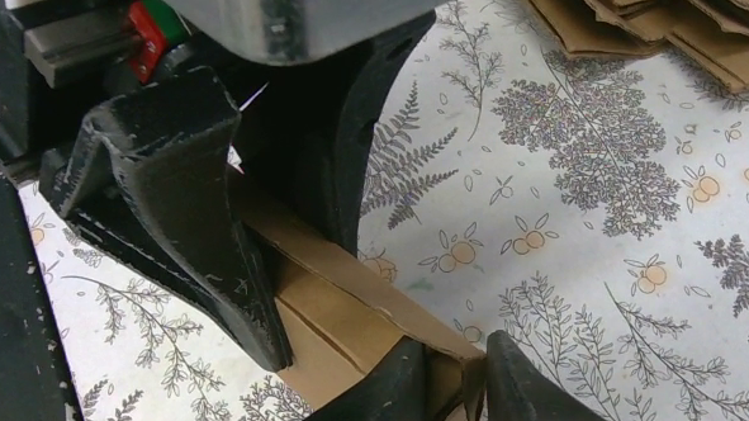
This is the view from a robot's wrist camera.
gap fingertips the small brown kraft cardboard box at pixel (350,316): 3 cm
